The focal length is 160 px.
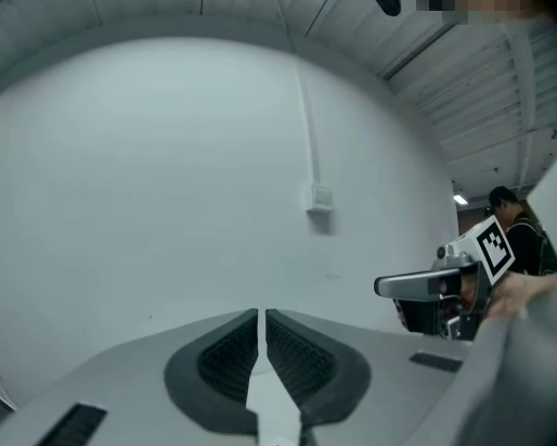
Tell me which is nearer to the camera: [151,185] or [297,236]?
[151,185]

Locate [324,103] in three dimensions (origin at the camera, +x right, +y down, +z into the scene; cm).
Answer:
(23.4, -56.9, 69.2)

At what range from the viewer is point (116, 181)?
0.332 m

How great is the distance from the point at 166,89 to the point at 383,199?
3.375 feet

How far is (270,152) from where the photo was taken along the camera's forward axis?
534 mm

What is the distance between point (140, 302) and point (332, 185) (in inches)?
29.27

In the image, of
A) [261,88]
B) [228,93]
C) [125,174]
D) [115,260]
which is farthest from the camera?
[261,88]

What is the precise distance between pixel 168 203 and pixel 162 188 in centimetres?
5.0

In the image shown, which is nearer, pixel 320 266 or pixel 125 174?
pixel 125 174

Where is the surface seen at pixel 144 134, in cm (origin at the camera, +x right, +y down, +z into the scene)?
(-40.8, -28.9, 37.8)

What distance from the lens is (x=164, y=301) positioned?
13.74 inches

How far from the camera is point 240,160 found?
0.488 meters

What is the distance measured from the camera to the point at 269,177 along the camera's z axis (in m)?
0.519

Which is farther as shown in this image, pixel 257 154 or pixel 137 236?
pixel 257 154

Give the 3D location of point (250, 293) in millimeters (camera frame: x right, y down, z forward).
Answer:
(-77, 206, 446)

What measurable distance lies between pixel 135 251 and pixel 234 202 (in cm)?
31.3

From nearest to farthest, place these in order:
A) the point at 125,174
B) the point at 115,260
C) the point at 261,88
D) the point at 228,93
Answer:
the point at 115,260 → the point at 125,174 → the point at 228,93 → the point at 261,88

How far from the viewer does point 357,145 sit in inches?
28.59

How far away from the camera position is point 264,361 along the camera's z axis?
0.426 m

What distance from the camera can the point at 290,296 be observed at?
49.3 cm

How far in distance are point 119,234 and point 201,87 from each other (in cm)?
58.2

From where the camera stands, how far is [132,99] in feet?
1.195

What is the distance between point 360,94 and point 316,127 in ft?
1.924
